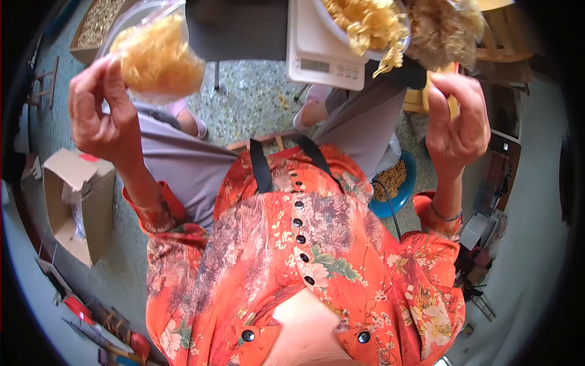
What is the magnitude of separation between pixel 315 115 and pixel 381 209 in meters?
0.945

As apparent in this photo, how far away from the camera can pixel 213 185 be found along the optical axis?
331 mm

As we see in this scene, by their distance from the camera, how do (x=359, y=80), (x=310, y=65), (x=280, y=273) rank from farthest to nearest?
1. (x=359, y=80)
2. (x=310, y=65)
3. (x=280, y=273)

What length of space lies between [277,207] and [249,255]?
7.9cm

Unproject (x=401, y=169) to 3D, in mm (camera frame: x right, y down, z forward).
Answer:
(713, -63, 1044)

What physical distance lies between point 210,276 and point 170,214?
5.38 inches

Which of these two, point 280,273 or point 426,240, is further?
point 426,240

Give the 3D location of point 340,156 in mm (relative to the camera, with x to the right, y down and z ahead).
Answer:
(115, -52, 413)

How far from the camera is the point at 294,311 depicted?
0.465 feet

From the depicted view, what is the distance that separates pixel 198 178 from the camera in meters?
0.314

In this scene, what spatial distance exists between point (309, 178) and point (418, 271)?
0.244 m

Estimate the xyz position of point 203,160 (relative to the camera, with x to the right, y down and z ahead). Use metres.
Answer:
(-0.161, -0.036, 0.322)

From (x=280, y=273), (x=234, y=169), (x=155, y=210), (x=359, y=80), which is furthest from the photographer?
(x=234, y=169)

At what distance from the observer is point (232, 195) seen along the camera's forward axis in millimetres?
346

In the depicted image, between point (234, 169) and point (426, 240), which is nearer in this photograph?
point (426, 240)

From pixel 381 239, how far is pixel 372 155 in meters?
0.242

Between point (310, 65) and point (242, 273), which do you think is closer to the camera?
point (242, 273)

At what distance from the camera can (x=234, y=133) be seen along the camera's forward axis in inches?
29.24

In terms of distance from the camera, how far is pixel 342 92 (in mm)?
501

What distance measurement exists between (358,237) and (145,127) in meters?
0.395

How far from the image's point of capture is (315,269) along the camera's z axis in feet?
0.616

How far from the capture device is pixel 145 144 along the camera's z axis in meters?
0.255

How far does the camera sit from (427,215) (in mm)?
265
